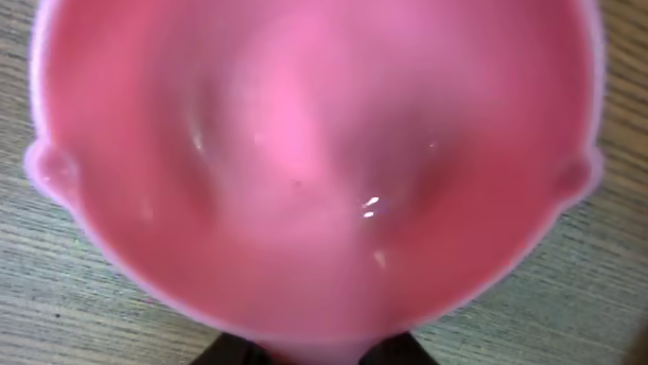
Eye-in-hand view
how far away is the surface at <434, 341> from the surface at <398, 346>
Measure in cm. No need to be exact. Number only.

5

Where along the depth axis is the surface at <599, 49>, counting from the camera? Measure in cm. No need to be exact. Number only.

8

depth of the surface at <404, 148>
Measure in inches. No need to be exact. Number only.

3

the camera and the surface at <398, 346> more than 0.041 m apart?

yes

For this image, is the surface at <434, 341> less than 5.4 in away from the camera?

yes

